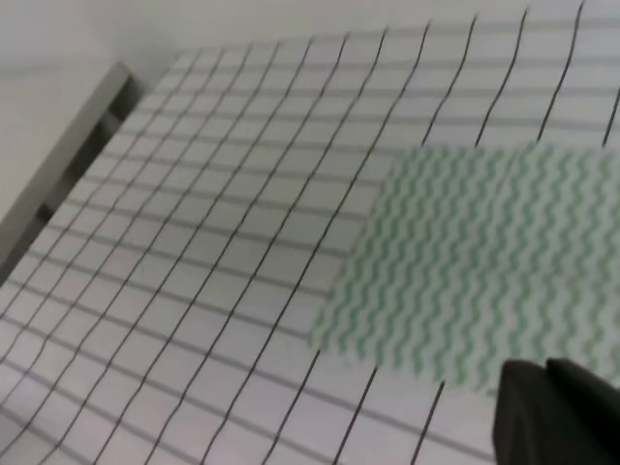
**Can you see a grey metal rail? Answer yes or no.**
Yes

**Range to point x=145, y=314 in centimeters? Roughly is fine. Don't use digits.**
Fifty-two centimetres

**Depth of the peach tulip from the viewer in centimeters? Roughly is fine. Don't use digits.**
No peach tulip visible

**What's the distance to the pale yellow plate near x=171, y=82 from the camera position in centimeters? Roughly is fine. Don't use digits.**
Pale yellow plate not visible

